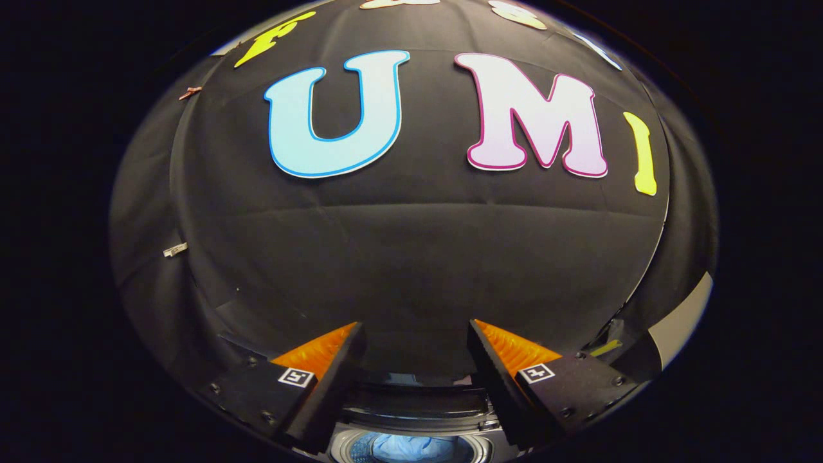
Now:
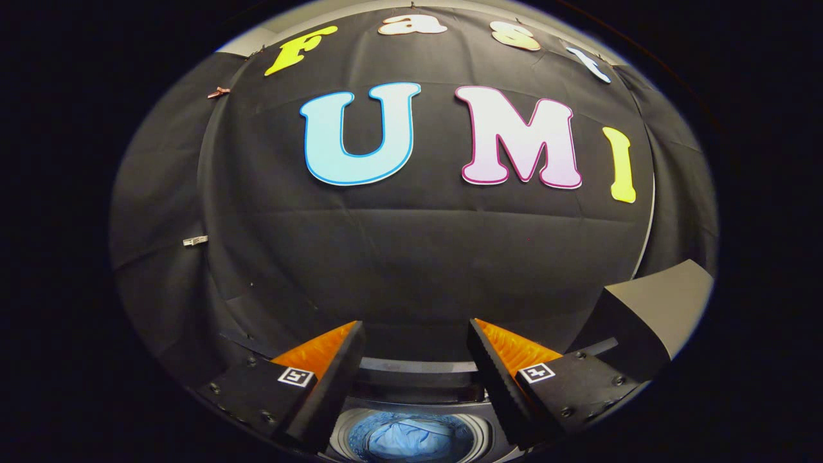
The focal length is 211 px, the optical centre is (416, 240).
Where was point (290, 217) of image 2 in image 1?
[263, 219]
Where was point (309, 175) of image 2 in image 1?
[276, 169]
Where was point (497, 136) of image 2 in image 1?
[512, 111]
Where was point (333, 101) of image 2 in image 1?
[301, 79]
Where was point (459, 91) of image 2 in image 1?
[459, 58]
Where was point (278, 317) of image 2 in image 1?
[269, 322]
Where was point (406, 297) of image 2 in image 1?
[401, 305]
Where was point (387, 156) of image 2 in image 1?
[368, 137]
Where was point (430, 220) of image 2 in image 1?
[427, 217]
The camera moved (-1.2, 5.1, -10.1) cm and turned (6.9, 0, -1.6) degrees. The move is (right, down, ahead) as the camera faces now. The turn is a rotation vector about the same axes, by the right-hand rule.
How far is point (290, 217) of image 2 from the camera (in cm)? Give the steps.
Match in image 1: (263, 219)
Lens distortion: too large to triangulate
Depth by eye ~ 49.4 cm
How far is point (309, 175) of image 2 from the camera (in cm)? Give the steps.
Match in image 1: (276, 169)
Lens distortion: too large to triangulate
Depth by eye ~ 46.1 cm
